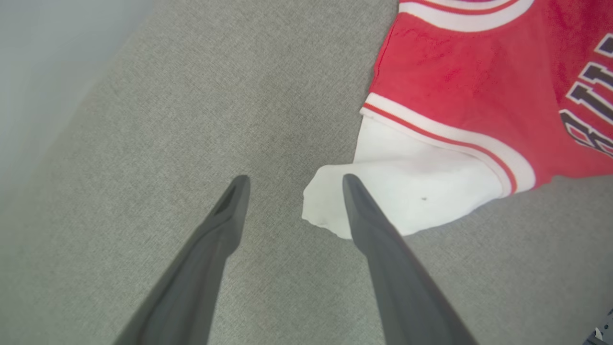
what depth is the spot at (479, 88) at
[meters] Close to 0.17m.
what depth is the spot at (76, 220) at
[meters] Close to 0.20m.
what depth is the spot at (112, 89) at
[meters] Close to 0.21m.
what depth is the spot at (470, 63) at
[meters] Close to 0.18m.
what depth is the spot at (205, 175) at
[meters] Close to 0.19m.
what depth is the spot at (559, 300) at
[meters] Close to 0.18m.
